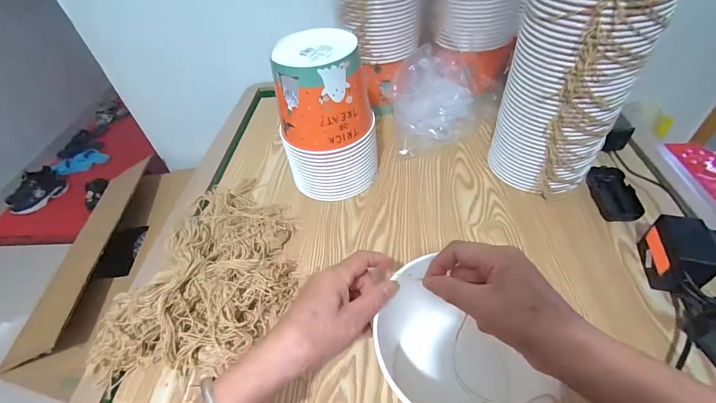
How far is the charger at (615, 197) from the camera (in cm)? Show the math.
Opposite edges: (599, 166), (628, 221)
Physical size ≈ 10.3 cm
Apparent size = √((628 - 599)² + (221 - 166)²) = 62 px
Focal length ≈ 330 px
Distance from the camera = focal length × physical size / apparent size = 330 × 10.3 / 62 = 54.8 cm
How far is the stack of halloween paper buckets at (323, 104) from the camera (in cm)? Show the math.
Opposite edges: (315, 28), (336, 201)
Physical size ≈ 29.5 cm
Apparent size = √((336 - 315)² + (201 - 28)²) = 174 px
Distance from the camera = focal length × physical size / apparent size = 330 × 29.5 / 174 = 55.9 cm
